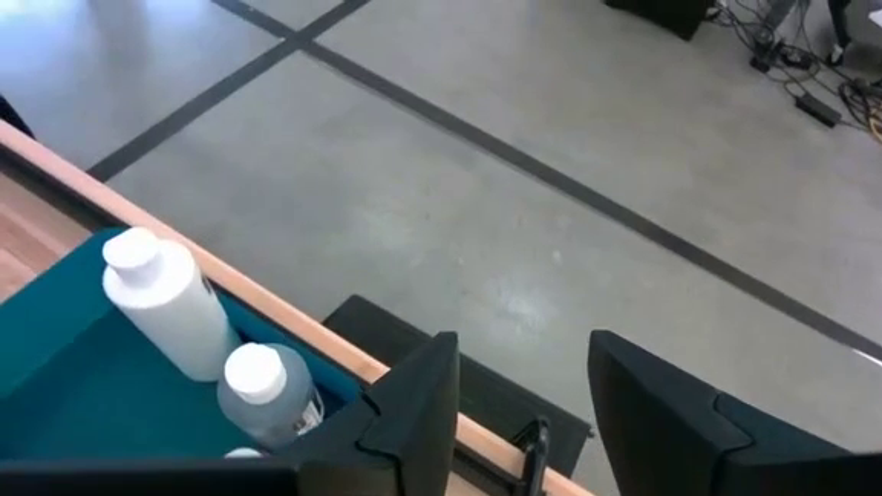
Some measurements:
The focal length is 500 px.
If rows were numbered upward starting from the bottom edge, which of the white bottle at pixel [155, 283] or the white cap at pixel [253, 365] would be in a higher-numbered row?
the white bottle
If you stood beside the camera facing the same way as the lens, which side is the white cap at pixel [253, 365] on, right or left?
left
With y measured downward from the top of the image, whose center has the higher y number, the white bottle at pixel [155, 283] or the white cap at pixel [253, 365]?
the white cap
